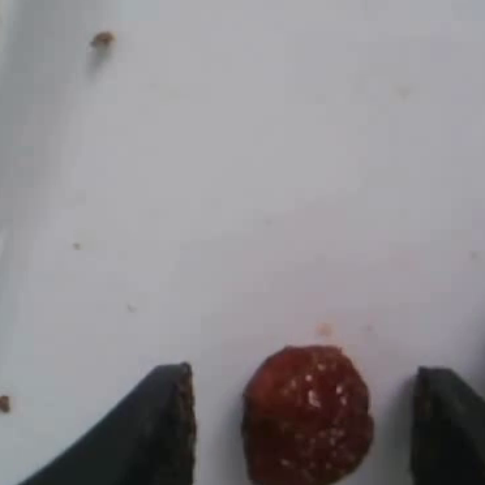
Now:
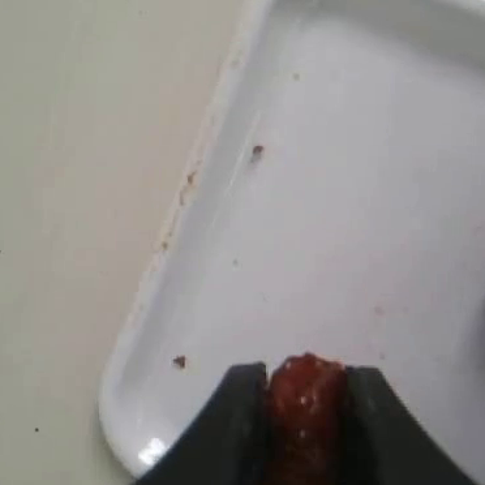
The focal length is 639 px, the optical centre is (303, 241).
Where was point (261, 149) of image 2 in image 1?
[108, 39]
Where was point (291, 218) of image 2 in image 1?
[168, 169]
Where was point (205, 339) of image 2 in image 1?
[35, 371]
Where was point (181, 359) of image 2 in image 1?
[3, 400]
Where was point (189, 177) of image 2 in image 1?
out of view
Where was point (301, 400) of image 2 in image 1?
moved
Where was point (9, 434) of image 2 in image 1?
out of view
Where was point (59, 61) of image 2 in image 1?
out of view
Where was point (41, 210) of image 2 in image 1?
out of view
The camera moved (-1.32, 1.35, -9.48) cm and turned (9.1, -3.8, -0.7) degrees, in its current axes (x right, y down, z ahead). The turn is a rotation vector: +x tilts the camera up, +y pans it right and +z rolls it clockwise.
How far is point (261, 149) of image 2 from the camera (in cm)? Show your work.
Match in image 1: (108, 39)
Lens distortion: small
Without the rotation = (108, 39) rotated by (-9.1, 3.8, 0.7) degrees = (161, 147)
Shift in x = 161 − 261 = -100 px
Pixels from centre = 161 − 303 = -142 px
Depth = (focal length × move right − pixels from centre × move ahead) ÷ shift = (639 × (-1.32) − (-142) × (-9.48)) ÷ (-100) = (-843.48 − 1346.16) ÷ (-100) = -2189.64 ÷ (-100) = 21.9 cm
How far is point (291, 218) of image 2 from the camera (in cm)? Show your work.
Match in image 1: (168, 169)
Lens distortion: small
Without the rotation = (168, 169) rotated by (-9.1, 3.8, 0.7) degrees = (213, 270)
Shift in x = 213 − 291 = -78 px
Pixels from centre = 213 − 303 = -90 px
Depth = (focal length × move right − pixels from centre × move ahead) ÷ shift = (639 × (-1.32) − (-90) × (-9.48)) ÷ (-78) = (-843.48 − 853.2) ÷ (-78) = -1696.68 ÷ (-78) = 21.8 cm
